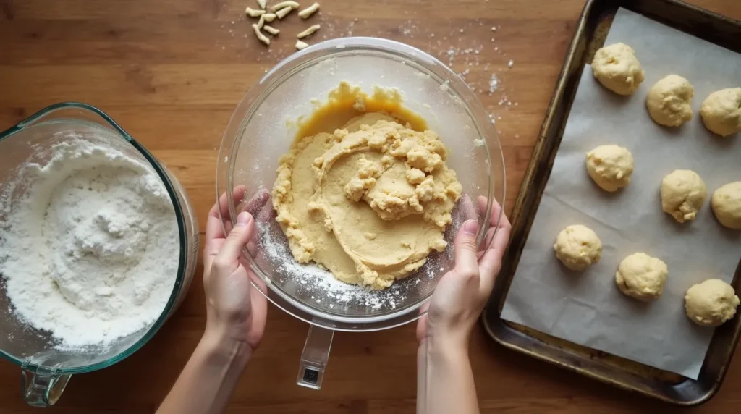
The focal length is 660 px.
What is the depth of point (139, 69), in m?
0.69
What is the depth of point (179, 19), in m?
0.69
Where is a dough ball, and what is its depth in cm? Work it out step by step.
Pixel: (617, 68)
Opposite edges: (599, 49), (636, 89)
Size in the image = √((636 − 599)² + (89 − 49)²) = 54 px
Actual size ≈ 5.5 cm
Depth = focal length × actual size / size in the image = 660 × 5.5 / 54 = 67.2 cm
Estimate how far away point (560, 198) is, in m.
0.70
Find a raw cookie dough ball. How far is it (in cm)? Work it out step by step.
Pixel: (682, 195)
Opposite edges: (681, 222), (684, 169)
Size in the image = √((684 − 681)² + (222 − 169)²) = 53 px
Actual size ≈ 5.4 cm
Depth = focal length × actual size / size in the image = 660 × 5.4 / 53 = 67.2 cm
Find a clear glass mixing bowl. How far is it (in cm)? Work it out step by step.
Pixel: (276, 138)
Opposite edges: (299, 381), (391, 40)
Size in the image = √((391 − 299)² + (381 − 40)²) = 353 px
Actual size ≈ 34.2 cm
Depth = focal length × actual size / size in the image = 660 × 34.2 / 353 = 63.9 cm
